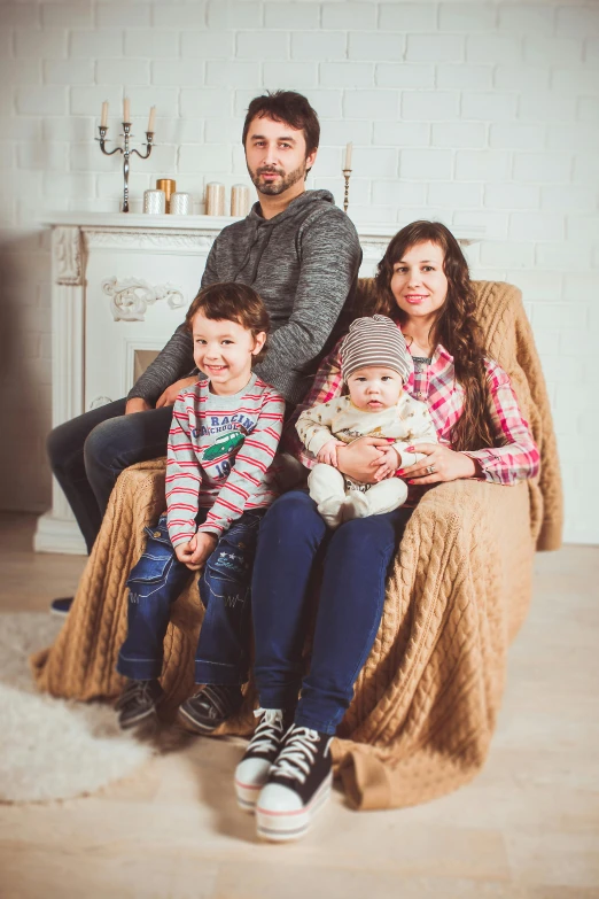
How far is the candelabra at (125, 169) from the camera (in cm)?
279.1
